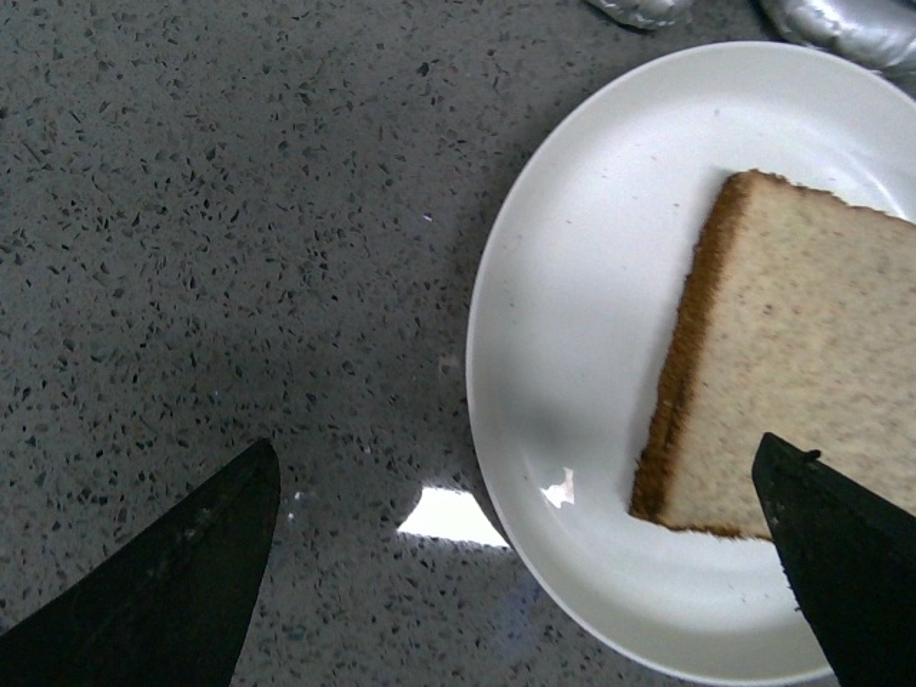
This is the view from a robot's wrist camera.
Q1. Teleop check: in the wrist view, should I jog up or down to line up with the plate at (596,229), and how far? Use metres. Digits only. Positive means down.
A1. -0.013

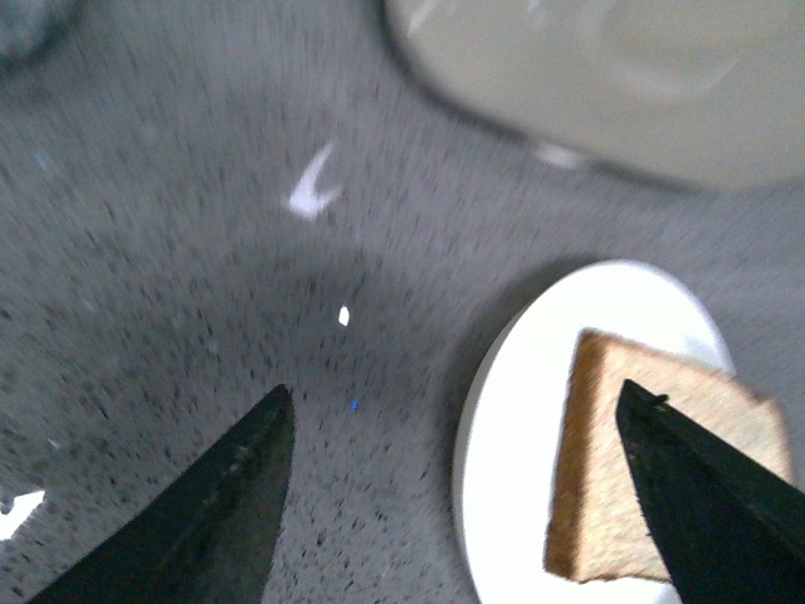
Q2. Teleop check: in the wrist view, should I jog up or down to line up with the plate at (507,441), and how far? Use metres. Digits only. Use signs: + is down.
A2. 0.079

